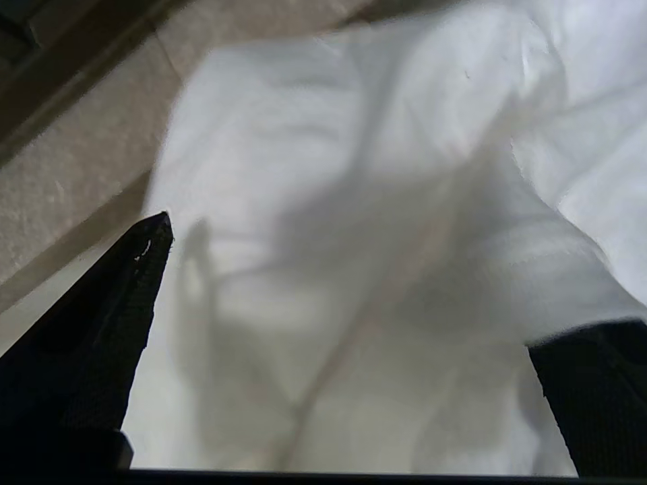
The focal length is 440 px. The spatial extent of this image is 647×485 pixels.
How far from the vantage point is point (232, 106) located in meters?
0.177

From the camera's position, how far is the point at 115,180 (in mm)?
344

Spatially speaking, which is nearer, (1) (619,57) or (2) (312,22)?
(1) (619,57)

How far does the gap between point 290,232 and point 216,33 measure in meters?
0.236

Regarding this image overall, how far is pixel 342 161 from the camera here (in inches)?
6.52

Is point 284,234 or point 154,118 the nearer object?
point 284,234

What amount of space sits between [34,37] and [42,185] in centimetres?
11.8

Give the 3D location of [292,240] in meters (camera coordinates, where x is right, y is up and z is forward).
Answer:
(-0.012, 0.001, 0.160)

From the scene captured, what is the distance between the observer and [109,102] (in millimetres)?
346

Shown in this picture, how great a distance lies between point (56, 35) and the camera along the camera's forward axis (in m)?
0.301

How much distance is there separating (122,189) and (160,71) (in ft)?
0.318

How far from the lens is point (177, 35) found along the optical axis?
0.334 meters

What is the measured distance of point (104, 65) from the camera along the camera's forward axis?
0.338 metres

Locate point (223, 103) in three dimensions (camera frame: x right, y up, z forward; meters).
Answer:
(-0.041, 0.056, 0.177)

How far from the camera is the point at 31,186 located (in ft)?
1.190

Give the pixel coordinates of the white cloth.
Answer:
(403, 168)

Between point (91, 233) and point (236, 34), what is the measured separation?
20.4 cm
